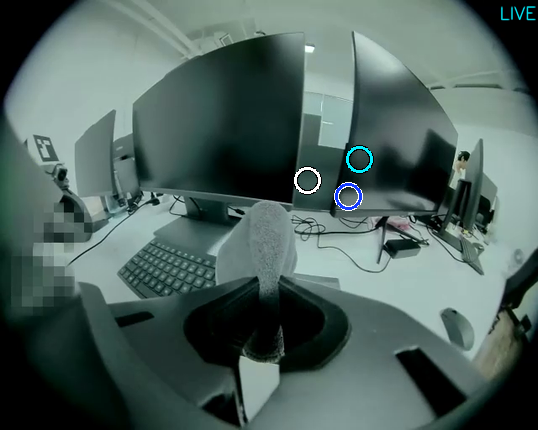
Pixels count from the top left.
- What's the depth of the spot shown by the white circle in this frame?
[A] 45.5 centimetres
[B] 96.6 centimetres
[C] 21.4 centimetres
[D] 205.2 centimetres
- [A] 45.5 centimetres
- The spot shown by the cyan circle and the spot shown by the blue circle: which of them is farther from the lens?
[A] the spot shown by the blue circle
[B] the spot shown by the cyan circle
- [A] the spot shown by the blue circle
